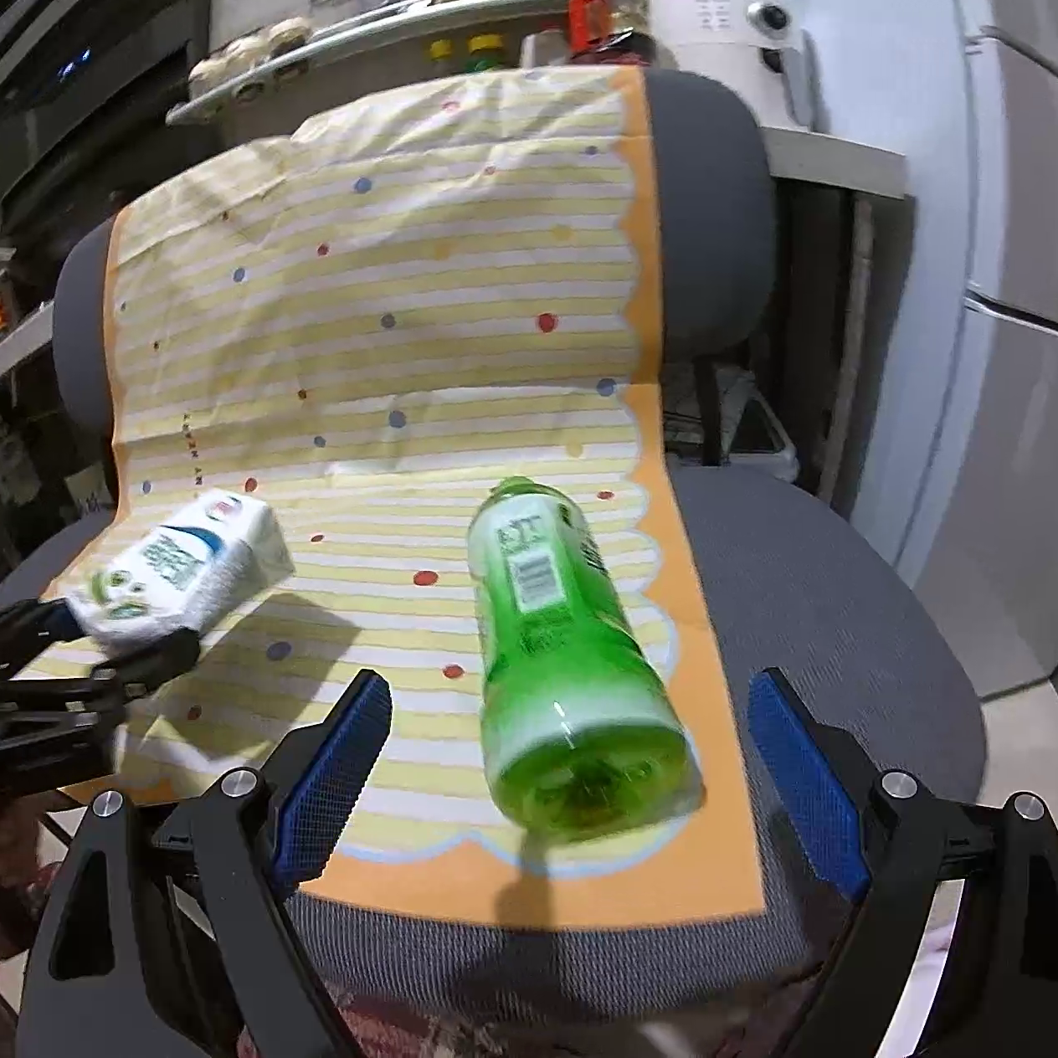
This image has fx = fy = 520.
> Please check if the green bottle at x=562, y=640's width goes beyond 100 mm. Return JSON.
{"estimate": false}
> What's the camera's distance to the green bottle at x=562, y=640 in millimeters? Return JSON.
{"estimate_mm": 172}
